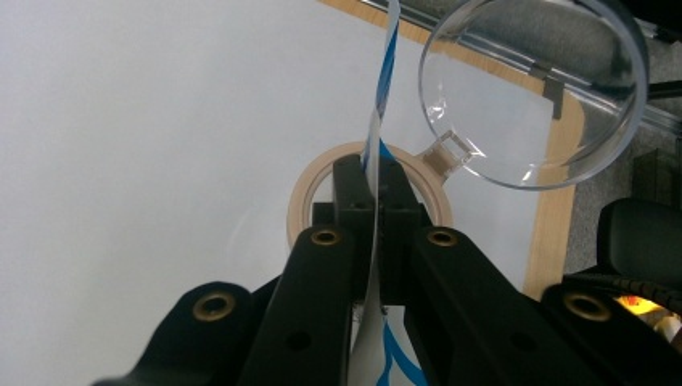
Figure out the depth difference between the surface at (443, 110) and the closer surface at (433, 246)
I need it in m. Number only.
0.077
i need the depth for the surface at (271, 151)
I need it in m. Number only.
0.265
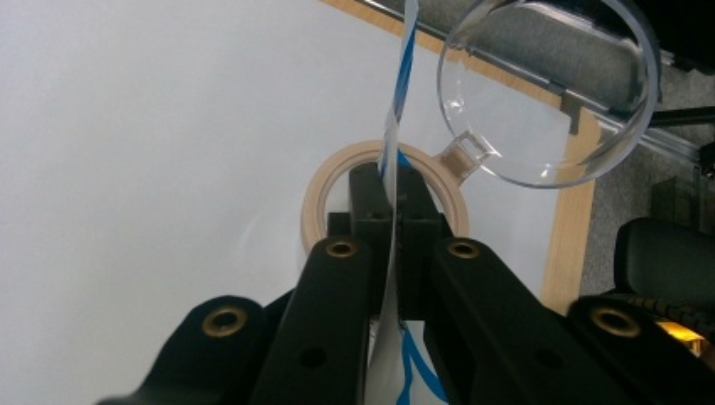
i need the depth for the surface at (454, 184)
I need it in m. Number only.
0.180
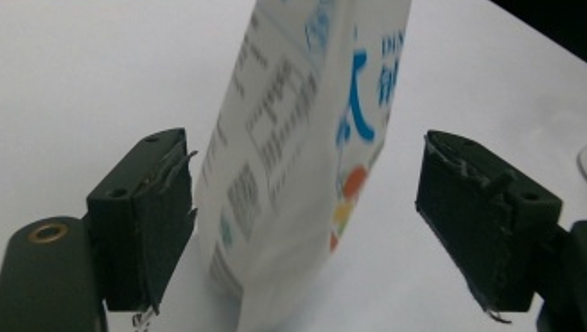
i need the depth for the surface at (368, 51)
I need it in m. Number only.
0.113
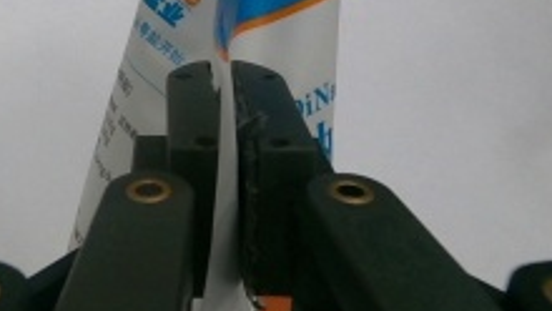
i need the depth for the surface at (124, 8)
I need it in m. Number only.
0.298
